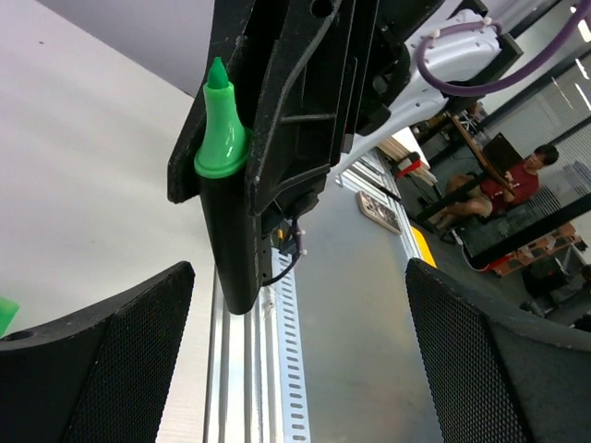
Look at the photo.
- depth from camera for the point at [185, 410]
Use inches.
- Around 13.0 inches.
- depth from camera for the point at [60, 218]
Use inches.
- Around 13.8 inches.
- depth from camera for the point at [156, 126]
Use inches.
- Around 20.6 inches.
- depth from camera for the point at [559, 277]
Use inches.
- Around 172.6 inches.
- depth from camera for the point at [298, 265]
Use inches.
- Around 22.3 inches.
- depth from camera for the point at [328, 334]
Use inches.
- Around 20.6 inches.
